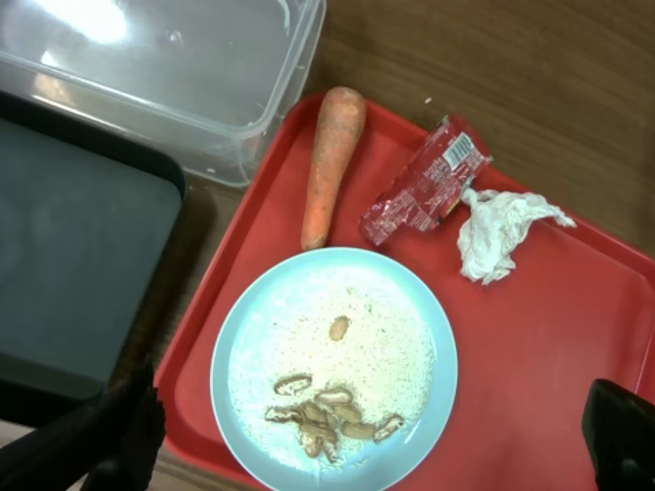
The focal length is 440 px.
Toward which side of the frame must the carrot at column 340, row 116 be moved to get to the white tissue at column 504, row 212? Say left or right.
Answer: Right.
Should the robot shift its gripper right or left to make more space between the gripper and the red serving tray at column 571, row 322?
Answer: Left.
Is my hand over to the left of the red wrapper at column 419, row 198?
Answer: Yes.
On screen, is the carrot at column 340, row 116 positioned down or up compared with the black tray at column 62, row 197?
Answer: Up.
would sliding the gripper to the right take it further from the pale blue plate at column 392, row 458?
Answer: No.
